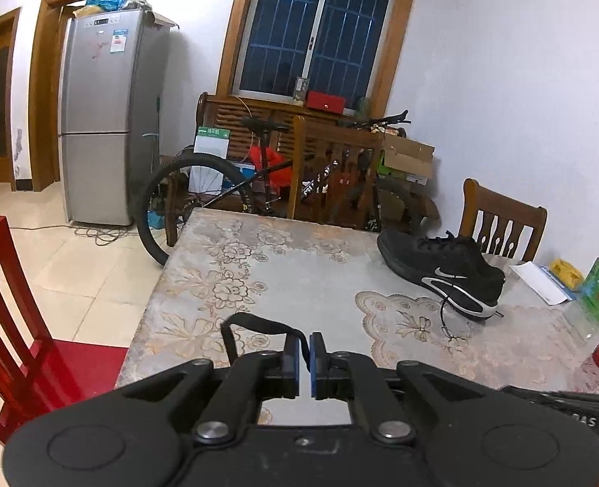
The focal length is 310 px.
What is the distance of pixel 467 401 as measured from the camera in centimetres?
6.3

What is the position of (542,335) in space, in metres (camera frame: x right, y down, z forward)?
(0.550, 0.196, 0.511)

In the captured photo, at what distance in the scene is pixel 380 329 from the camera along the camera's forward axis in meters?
0.458

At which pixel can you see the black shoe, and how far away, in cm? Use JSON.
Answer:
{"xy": [445, 269], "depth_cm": 53.8}

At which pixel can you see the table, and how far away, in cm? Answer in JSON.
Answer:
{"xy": [297, 273], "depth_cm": 54.8}

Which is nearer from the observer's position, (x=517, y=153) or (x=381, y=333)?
(x=381, y=333)

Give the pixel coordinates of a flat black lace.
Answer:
(255, 320)

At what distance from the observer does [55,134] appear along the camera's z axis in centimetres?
204.7

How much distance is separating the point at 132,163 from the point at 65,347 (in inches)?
54.47

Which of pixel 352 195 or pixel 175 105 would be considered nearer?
pixel 352 195

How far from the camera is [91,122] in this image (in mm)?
1443

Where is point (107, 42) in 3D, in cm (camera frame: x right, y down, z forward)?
(-109.6, -118.1, 122.5)

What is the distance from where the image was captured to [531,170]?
1.095 meters

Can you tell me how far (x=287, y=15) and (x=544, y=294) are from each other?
2436mm

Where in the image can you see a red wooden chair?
[3, 314]

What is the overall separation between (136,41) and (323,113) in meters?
1.390

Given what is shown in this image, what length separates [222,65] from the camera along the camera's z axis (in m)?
1.928

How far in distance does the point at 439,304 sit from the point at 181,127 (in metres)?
2.173

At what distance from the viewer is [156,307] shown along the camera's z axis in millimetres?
403

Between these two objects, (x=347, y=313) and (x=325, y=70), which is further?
(x=325, y=70)

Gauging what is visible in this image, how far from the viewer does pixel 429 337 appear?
0.458 metres
